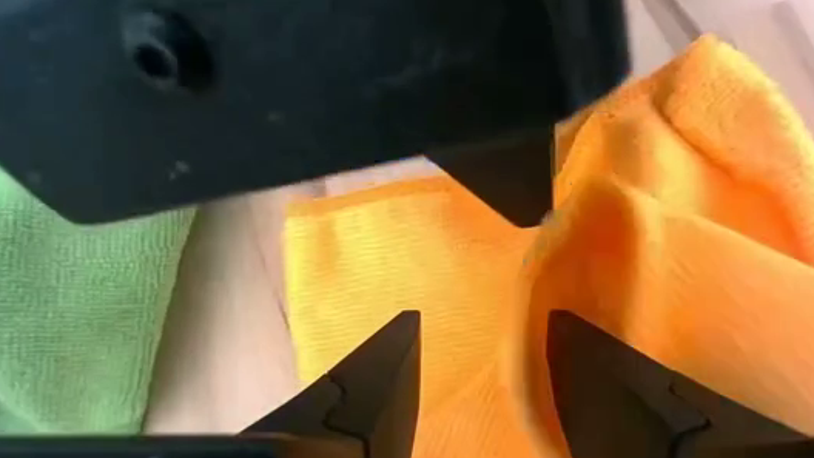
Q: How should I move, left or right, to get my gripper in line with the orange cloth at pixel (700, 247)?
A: For the orange cloth at pixel (700, 247), it's right.
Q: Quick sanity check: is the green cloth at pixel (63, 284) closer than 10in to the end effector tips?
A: yes
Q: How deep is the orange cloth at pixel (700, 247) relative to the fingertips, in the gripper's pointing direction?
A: 0.9in forward.
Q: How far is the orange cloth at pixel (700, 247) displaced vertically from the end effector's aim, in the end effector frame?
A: Estimate: 0.4in up.
